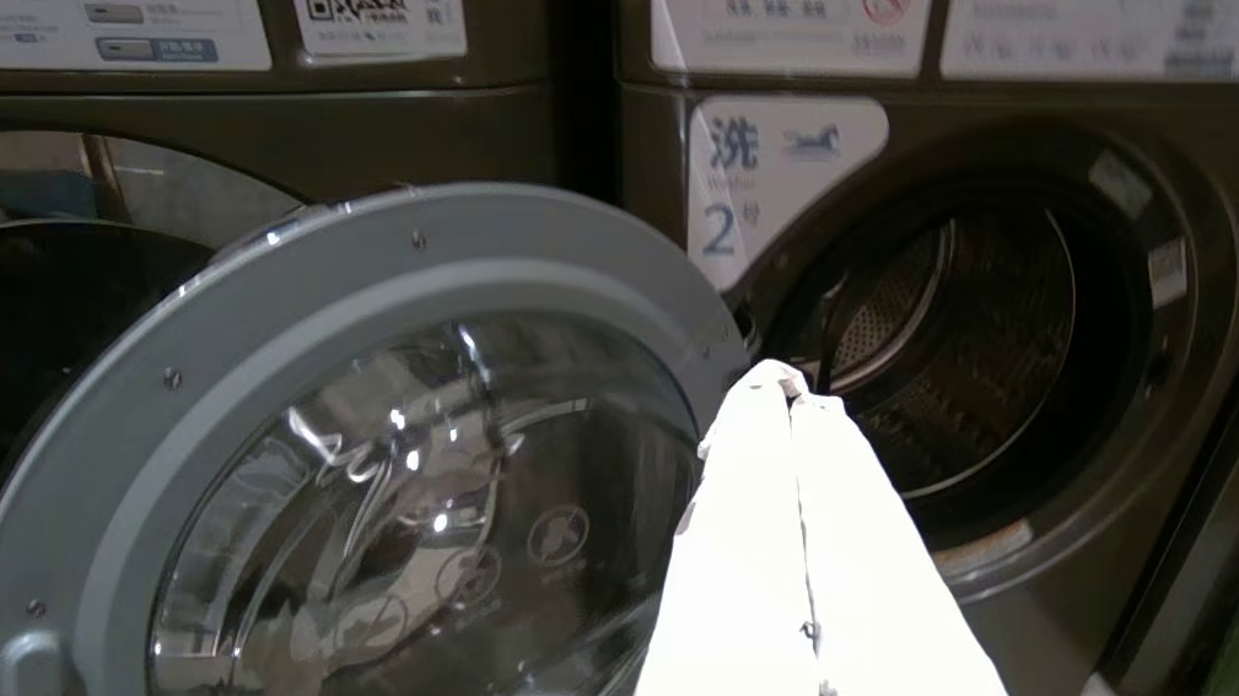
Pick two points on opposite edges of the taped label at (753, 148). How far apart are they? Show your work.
Actual span ≈ 11.1 cm
Edges: (709, 99), (807, 206)
Span in pixels = sqrt((807 - 709)^2 + (206 - 99)^2) = 145 px
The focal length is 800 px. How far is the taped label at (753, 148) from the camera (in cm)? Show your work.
Distance from the camera = focal length * actual span / span in pixels = 800 * 11.1 / 145 = 61.2 cm
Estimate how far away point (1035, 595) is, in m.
1.030
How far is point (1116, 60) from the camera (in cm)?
60.2
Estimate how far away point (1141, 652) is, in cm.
118.1
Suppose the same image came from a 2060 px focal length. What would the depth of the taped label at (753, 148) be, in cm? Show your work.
Distance from the camera = focal length * actual span / span in pixels = 2060 * 11.1 / 145 = 157.7 cm
